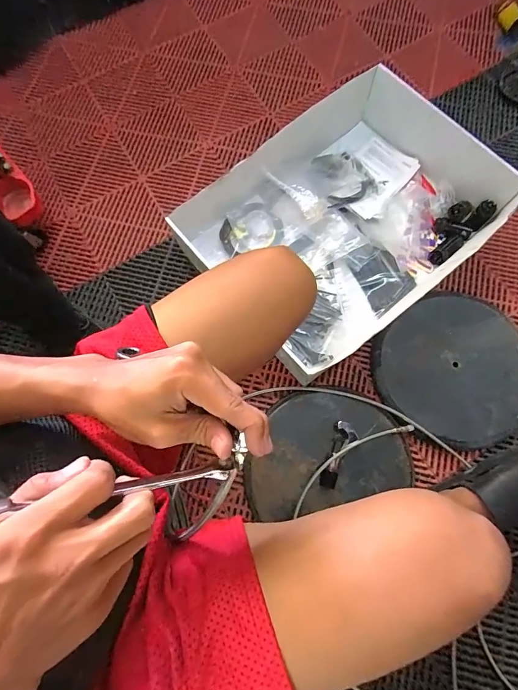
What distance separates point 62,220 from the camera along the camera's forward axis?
900 mm

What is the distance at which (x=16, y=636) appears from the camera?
17.8 centimetres

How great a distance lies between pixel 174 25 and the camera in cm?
116.5

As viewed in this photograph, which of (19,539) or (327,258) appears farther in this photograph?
(327,258)

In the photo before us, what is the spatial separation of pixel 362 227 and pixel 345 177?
0.129 meters

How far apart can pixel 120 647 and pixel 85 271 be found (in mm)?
776

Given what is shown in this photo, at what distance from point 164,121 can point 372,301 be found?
0.781 meters

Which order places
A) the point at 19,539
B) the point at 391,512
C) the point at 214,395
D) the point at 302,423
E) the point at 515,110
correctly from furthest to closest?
1. the point at 515,110
2. the point at 302,423
3. the point at 391,512
4. the point at 214,395
5. the point at 19,539

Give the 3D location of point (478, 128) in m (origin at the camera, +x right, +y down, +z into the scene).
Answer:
(0.604, -0.594, 0.932)

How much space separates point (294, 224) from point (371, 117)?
370 mm

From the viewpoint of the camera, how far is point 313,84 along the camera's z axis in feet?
3.267

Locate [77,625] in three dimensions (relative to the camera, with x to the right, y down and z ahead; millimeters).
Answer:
(-94, 145, 192)

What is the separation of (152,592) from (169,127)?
109.8cm

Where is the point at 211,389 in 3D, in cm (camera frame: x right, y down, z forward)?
(-3.1, 2.9, 23.5)

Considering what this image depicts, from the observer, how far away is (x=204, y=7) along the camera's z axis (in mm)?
1085

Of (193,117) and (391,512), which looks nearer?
(391,512)

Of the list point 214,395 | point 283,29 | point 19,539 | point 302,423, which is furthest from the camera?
point 283,29

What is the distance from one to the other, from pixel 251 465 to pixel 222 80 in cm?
108.0

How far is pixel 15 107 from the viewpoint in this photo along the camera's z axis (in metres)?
1.052

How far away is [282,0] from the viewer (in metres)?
1.132

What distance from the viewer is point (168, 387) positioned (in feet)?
0.766

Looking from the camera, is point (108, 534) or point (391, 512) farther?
point (391, 512)

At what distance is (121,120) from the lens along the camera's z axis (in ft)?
3.235
